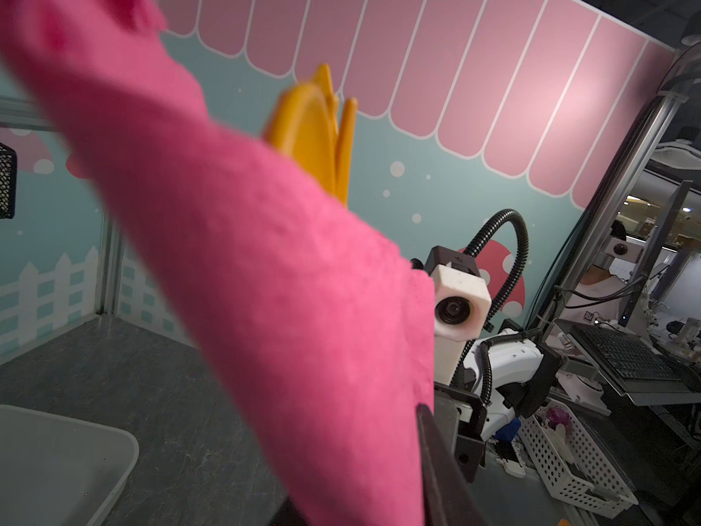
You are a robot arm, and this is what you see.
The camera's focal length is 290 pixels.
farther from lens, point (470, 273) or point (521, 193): Point (521, 193).
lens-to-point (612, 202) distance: 0.546 m.
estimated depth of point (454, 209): 0.625 m.
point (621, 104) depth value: 0.521 m.
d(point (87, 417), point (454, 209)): 0.775 m.
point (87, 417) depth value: 0.567 m.
